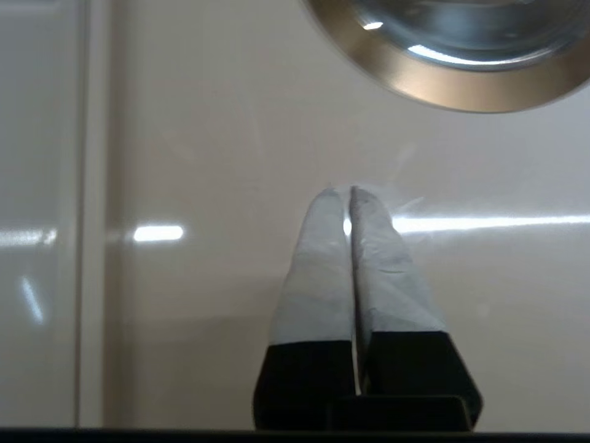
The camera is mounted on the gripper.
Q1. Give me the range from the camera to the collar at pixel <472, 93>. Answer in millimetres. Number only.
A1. 319

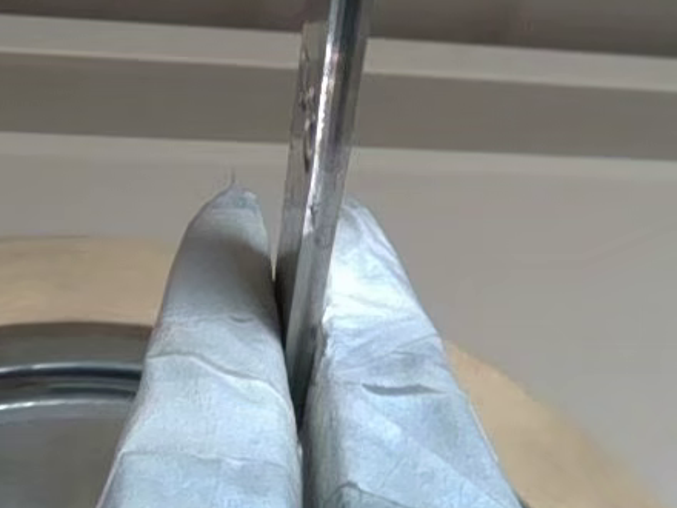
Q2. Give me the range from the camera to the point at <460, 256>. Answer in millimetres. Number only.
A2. 291

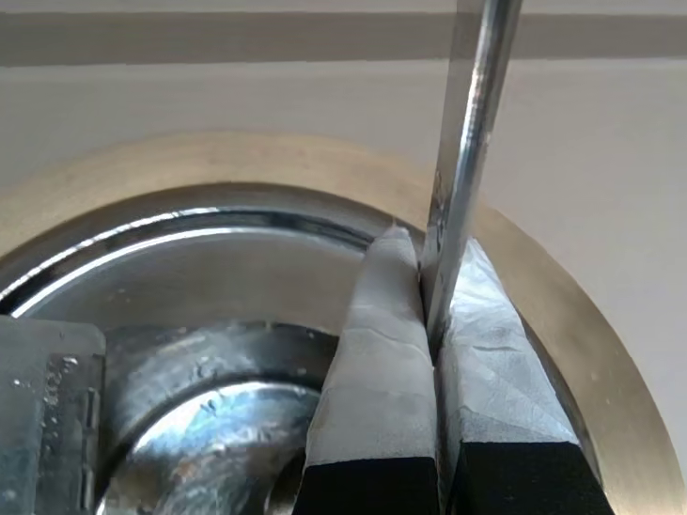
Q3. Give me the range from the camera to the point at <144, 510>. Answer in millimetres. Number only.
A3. 193

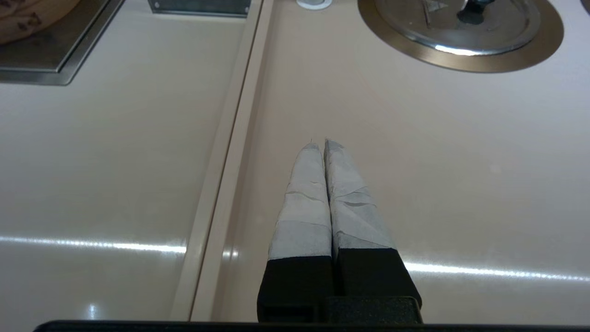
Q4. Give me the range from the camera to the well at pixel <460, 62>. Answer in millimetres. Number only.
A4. 411

